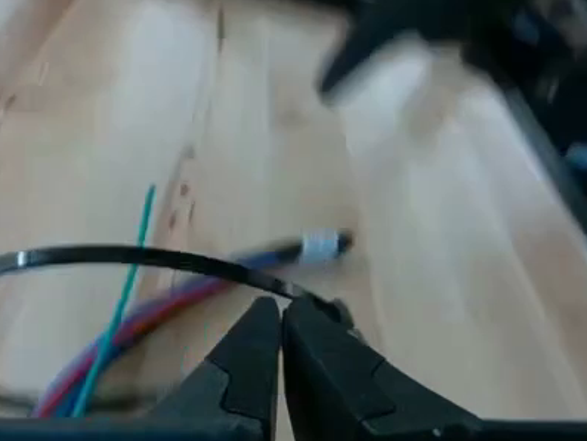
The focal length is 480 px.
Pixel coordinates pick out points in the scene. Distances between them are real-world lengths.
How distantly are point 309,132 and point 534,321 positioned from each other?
0.147m

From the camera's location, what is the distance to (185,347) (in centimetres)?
16.0

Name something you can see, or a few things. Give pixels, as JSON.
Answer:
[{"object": "cables", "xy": [117, 330]}, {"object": "black zip tie", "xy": [51, 256]}]

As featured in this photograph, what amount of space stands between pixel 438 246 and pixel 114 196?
6.12 inches

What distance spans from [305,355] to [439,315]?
0.146 meters

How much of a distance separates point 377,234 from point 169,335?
116 millimetres

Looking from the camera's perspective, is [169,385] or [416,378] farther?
[416,378]

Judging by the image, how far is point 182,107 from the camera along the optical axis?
256 mm

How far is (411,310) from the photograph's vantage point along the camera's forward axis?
20.9 centimetres

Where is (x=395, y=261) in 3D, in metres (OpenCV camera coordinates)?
(0.046, 0.019, 0.227)

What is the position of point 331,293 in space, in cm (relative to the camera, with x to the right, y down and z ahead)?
(1.5, 3.0, 20.0)

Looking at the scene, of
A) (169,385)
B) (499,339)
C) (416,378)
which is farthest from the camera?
(499,339)

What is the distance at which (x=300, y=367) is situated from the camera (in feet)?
0.272

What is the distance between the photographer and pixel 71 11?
28.7 cm

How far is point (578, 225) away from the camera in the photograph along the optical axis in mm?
302

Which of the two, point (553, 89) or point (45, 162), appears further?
point (553, 89)

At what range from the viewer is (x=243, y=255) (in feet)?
0.650

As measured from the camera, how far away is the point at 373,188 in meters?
0.260
